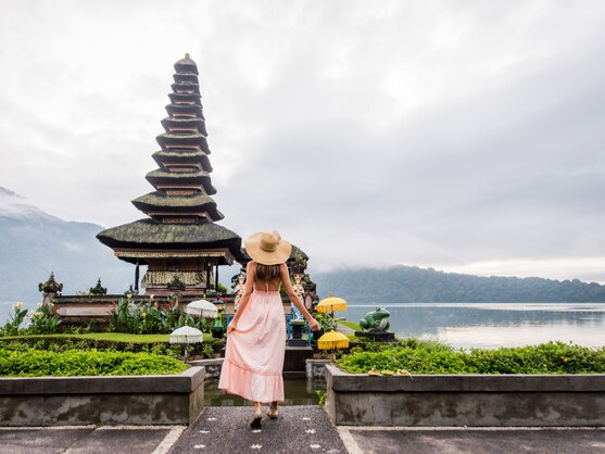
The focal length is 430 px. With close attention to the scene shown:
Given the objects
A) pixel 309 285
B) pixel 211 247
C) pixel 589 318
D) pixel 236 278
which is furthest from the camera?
pixel 589 318

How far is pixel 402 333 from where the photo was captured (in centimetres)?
3644

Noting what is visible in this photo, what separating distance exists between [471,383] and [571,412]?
1170mm

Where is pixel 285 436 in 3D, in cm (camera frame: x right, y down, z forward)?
(-18, 218, 445)

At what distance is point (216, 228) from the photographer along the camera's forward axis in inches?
1026

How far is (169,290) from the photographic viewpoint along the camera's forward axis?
2145 centimetres

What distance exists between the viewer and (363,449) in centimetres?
414

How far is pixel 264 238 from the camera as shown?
505 cm

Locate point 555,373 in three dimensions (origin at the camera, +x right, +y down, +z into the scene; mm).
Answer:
(3092, 1790, 5346)

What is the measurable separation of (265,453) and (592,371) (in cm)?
420

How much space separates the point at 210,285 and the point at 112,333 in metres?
9.94

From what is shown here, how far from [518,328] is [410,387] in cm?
5419

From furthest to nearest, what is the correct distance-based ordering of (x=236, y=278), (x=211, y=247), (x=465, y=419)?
(x=211, y=247), (x=236, y=278), (x=465, y=419)

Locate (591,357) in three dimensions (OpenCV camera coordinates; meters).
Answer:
(3.72, 1.69, 5.65)

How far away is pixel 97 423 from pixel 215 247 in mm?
20951

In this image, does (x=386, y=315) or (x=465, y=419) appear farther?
(x=386, y=315)

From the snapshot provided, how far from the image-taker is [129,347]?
1403 centimetres

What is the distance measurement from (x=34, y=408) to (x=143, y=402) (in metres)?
1.21

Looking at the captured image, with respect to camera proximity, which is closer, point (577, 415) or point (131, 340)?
point (577, 415)

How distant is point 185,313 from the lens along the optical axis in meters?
20.2

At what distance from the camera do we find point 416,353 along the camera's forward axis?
18.9 ft

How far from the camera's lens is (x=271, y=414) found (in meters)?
5.06

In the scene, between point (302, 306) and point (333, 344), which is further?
point (333, 344)
